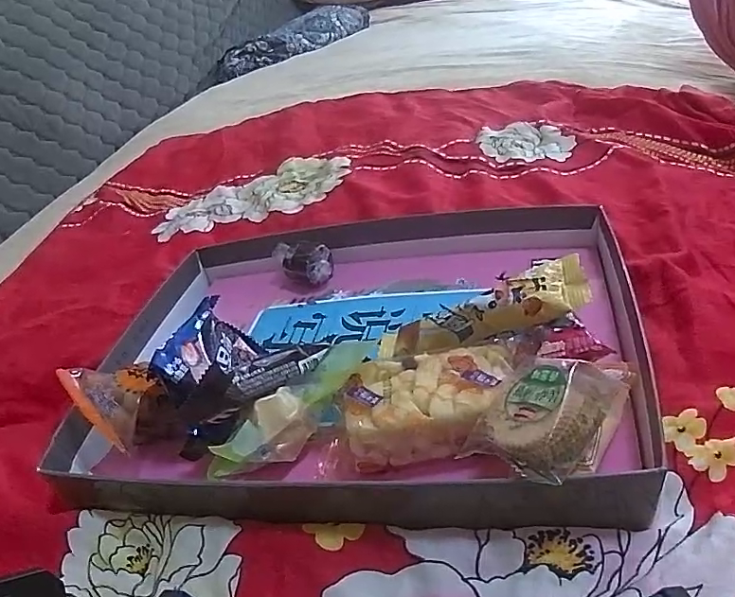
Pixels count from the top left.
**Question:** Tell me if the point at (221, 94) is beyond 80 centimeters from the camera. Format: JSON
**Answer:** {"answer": true}

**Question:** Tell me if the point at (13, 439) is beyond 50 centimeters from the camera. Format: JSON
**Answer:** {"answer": false}

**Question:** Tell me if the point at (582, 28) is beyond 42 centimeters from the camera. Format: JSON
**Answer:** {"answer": true}

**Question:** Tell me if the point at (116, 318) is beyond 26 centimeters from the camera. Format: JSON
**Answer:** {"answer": true}

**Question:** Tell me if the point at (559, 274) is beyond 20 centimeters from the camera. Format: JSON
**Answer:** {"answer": true}

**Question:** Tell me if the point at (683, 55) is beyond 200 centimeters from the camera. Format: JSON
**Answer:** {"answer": false}

